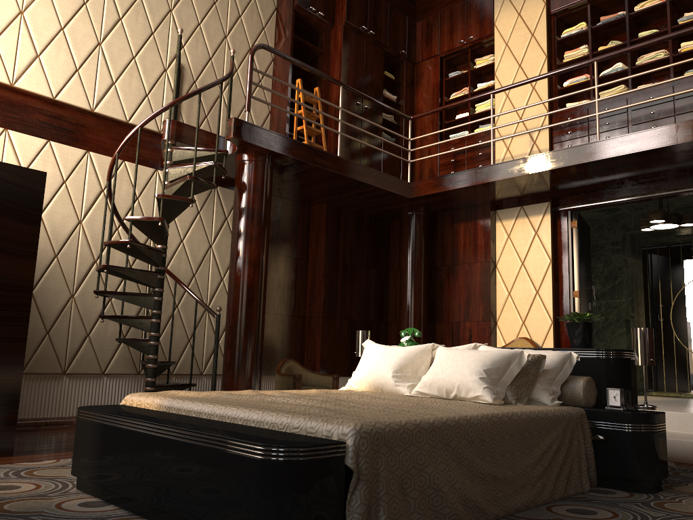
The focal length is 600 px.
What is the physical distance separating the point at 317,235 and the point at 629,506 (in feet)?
14.5

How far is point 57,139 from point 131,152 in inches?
24.5

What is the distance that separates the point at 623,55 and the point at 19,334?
5.77 meters

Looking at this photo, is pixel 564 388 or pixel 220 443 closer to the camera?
pixel 220 443

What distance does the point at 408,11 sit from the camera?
7.85 metres

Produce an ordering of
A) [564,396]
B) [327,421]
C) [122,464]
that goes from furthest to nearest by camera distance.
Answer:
[564,396], [122,464], [327,421]

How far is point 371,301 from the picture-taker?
677 centimetres

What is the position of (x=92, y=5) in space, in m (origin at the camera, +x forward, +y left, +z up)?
(4.97, 2.10, 2.11)

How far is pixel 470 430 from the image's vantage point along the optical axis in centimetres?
212

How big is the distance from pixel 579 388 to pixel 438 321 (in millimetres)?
3478

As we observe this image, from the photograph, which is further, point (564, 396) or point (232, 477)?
point (564, 396)

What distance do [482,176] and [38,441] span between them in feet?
13.5

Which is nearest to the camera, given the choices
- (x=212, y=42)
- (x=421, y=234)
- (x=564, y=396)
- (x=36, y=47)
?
(x=564, y=396)

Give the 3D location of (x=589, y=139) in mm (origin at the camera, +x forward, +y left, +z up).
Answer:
(5743, -2321, 1156)

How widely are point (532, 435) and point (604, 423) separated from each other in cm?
61

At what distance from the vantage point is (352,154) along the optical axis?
21.3 ft

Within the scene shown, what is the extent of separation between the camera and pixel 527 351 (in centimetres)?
316

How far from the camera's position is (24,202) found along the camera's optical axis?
3.31m

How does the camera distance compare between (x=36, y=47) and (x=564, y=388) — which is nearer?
(x=564, y=388)

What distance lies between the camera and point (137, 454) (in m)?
2.08

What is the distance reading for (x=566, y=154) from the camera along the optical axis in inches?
197

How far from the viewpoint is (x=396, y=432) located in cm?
184

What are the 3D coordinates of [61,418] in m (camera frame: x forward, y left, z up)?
(4.49, 2.13, -1.18)
